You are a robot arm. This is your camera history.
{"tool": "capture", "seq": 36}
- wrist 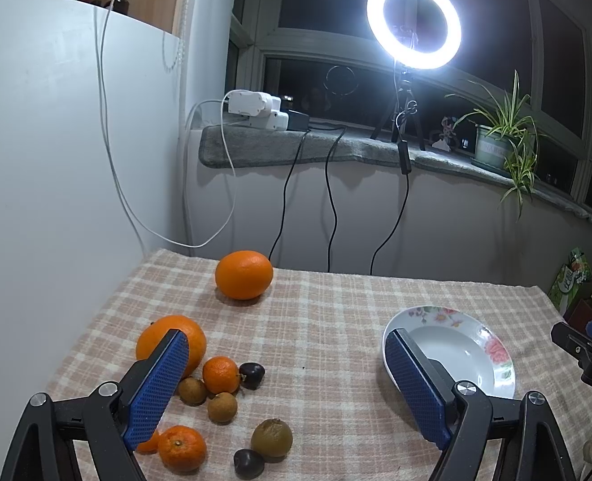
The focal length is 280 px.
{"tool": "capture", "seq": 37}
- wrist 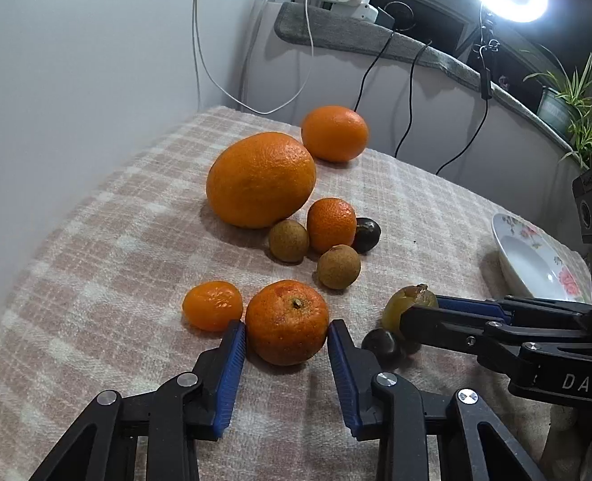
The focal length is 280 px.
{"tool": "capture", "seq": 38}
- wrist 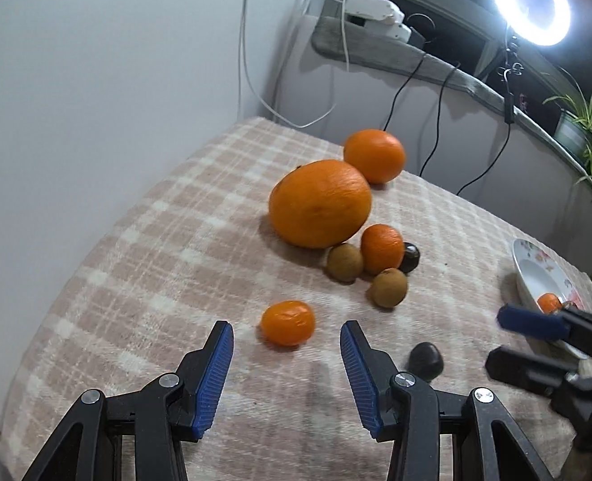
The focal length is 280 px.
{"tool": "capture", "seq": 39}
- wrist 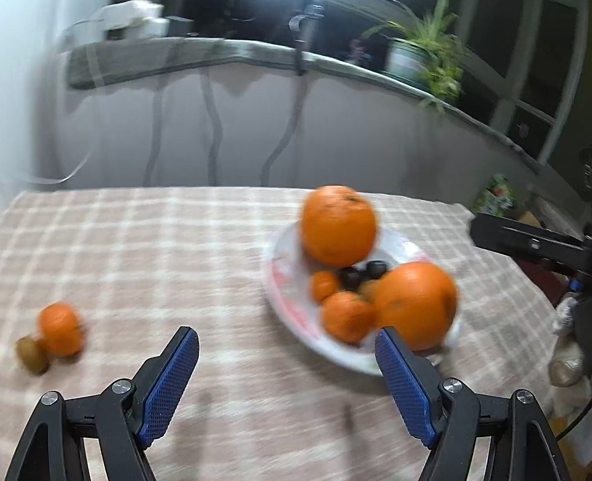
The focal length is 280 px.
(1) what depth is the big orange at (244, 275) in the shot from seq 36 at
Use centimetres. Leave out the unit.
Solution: 33.4
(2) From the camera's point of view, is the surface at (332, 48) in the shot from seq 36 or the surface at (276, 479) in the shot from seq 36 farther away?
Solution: surface at (332, 48) in the shot from seq 36
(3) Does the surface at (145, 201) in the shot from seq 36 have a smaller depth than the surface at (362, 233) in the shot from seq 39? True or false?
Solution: false
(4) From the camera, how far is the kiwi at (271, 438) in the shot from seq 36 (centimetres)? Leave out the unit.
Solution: 17.0
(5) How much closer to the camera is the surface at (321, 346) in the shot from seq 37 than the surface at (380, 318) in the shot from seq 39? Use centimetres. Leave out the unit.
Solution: 6.0
